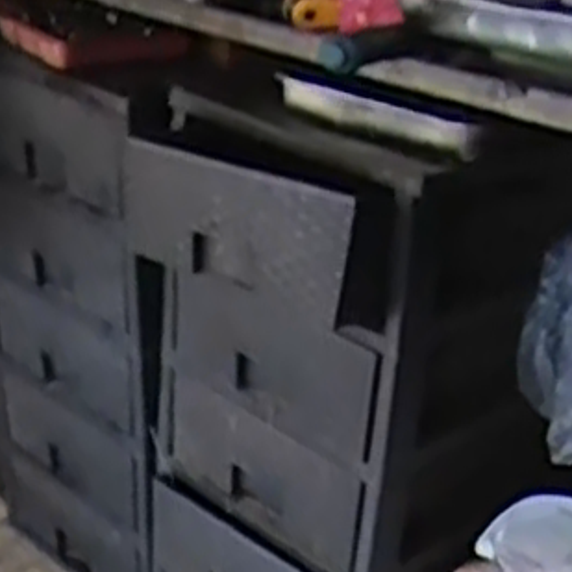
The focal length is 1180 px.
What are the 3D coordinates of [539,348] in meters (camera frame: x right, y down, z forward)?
(0.272, 0.068, 1.264)

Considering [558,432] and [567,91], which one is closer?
[567,91]

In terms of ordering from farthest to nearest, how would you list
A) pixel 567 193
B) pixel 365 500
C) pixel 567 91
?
pixel 567 193 > pixel 365 500 > pixel 567 91

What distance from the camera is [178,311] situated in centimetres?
133.1

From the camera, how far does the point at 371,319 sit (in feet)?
3.70

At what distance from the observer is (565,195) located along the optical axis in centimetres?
136.4

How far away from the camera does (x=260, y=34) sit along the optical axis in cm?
112.4

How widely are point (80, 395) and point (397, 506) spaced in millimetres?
526

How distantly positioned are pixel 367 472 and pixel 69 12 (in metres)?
0.69

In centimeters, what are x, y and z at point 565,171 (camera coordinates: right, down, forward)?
(31.6, -12.9, 133.8)

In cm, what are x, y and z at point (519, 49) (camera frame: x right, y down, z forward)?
(17.0, -17.3, 86.7)

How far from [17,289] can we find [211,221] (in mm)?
503

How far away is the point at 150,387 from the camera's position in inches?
56.23

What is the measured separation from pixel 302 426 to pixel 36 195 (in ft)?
1.54

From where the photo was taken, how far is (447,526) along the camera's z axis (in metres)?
1.27

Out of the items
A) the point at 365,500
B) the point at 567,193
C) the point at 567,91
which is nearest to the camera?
the point at 567,91

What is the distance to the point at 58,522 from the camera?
1739 mm

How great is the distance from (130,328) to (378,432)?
1.247 feet

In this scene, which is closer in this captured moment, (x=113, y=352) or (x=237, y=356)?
(x=237, y=356)

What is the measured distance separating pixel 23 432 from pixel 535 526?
793 millimetres

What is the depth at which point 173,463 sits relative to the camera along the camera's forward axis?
1454mm

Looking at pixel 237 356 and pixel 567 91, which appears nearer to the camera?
pixel 567 91

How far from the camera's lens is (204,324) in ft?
4.28
